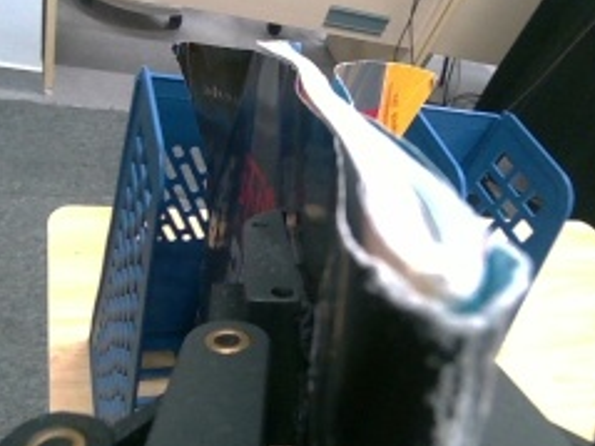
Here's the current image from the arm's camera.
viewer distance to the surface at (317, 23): 1.69 m
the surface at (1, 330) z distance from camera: 1.02 m
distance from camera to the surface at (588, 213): 1.74 m
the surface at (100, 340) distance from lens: 0.38 m
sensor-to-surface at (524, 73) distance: 1.70 m
